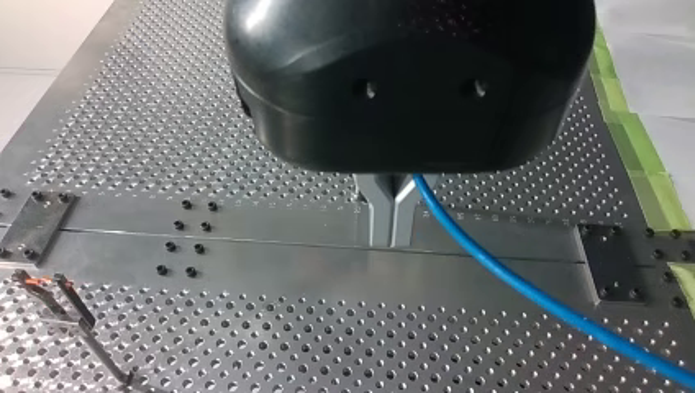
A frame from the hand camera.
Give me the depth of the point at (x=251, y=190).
594 mm

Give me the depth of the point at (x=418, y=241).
551 mm

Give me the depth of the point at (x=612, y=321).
493 mm

